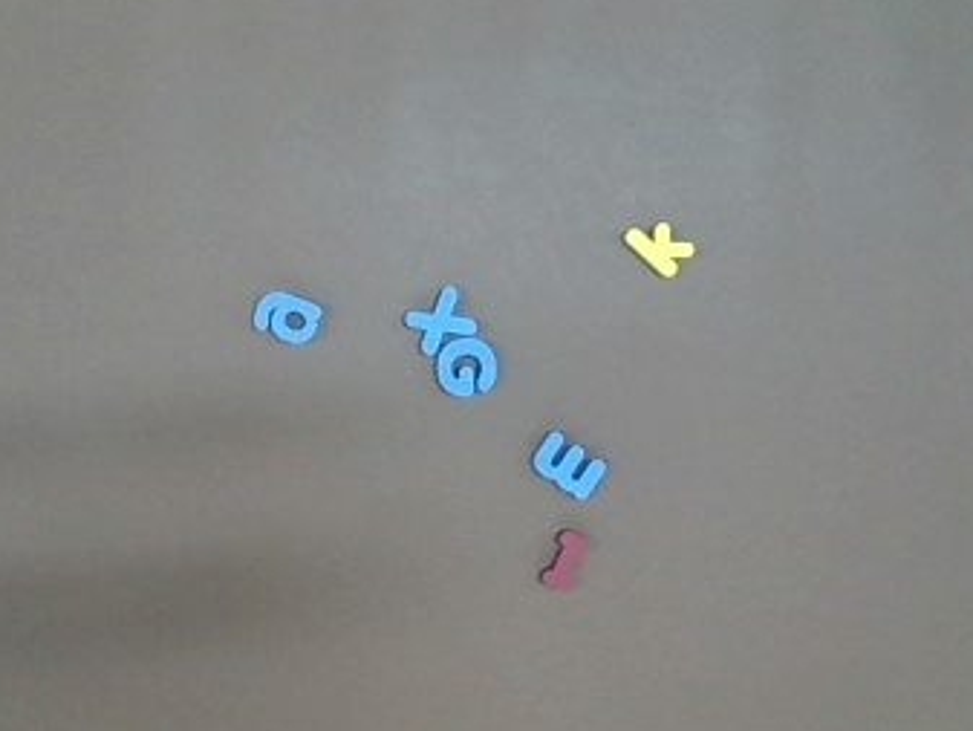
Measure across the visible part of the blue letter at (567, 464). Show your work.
Real span ~ 3.8 cm
Opposite edges: (538, 445), (596, 484)
Span in pixels = sqrt((596 - 538)**2 + (484 - 445)**2) = 70 px
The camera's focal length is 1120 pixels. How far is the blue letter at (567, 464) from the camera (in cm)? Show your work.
Depth = focal length * real span / span in pixels = 1120 * 3.8 / 70 = 60.8 cm
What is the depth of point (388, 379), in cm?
59.6
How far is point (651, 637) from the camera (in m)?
0.62
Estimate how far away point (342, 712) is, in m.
0.61
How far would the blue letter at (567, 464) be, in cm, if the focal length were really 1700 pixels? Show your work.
Depth = focal length * real span / span in pixels = 1700 * 3.8 / 70 = 92.3 cm
